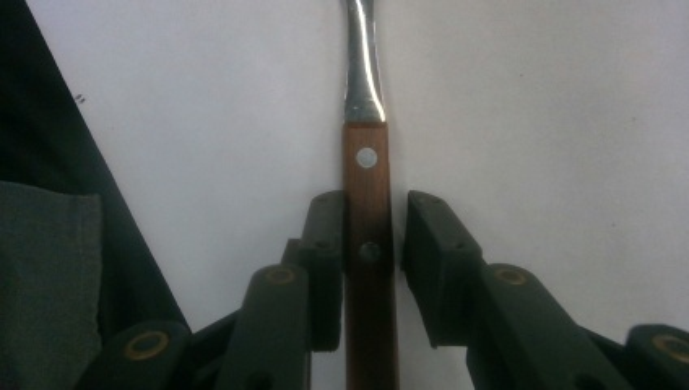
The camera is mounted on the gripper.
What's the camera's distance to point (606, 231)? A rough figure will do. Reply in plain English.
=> The picture puts point (606, 231) at a depth of 112 mm.
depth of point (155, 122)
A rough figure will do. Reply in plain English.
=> Point (155, 122) has a depth from the camera of 113 mm.
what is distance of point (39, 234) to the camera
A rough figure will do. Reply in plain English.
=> In this image, the depth of point (39, 234) is roughly 170 mm.
